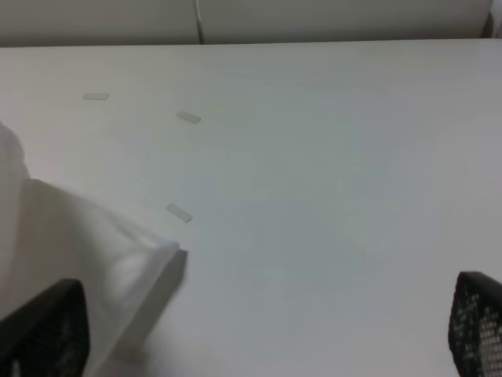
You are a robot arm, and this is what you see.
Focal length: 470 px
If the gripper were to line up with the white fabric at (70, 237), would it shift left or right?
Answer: The answer is left.
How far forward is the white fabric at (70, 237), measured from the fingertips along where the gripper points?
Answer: Roughly 0.248 m ahead of the tips.
